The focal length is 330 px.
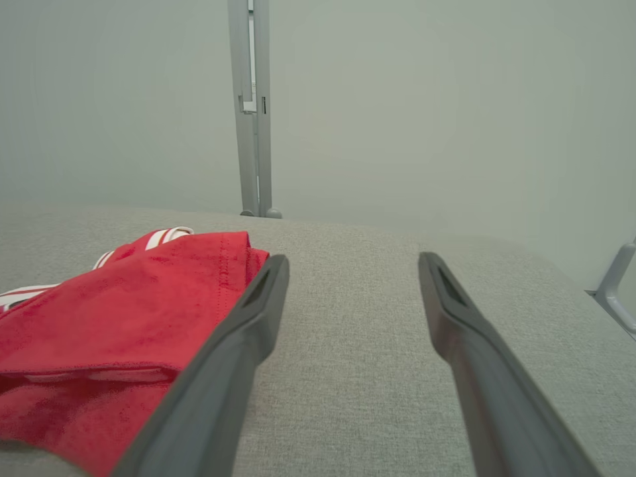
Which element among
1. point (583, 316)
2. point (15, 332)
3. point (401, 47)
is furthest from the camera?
point (401, 47)

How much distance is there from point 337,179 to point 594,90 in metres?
0.591

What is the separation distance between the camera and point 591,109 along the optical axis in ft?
2.169

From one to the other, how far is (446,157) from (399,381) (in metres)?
0.623

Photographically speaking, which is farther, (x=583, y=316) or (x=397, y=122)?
(x=397, y=122)

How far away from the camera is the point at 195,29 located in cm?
66.5

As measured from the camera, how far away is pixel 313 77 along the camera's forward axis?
27.36 inches

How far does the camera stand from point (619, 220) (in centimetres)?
76.5

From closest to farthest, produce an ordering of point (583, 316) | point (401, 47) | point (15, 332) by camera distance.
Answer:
point (15, 332)
point (583, 316)
point (401, 47)

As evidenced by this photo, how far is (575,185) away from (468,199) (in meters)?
0.257

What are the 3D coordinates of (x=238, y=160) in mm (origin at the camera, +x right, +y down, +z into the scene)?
(-185, -183, 784)

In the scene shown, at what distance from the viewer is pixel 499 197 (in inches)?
30.39

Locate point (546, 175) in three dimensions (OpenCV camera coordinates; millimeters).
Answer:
(543, -151, 736)

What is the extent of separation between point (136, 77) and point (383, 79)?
0.525 metres

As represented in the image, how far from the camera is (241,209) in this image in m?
0.837

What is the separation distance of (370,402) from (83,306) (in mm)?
200

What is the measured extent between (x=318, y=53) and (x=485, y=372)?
73.4 cm

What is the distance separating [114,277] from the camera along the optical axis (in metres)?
0.222

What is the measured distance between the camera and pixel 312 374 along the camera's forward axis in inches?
9.82

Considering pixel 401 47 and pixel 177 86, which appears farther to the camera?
pixel 177 86

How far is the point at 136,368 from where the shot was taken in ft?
0.596

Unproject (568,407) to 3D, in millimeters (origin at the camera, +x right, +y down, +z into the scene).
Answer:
(191, 130, 233)

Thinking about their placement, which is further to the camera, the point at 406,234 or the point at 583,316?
the point at 406,234
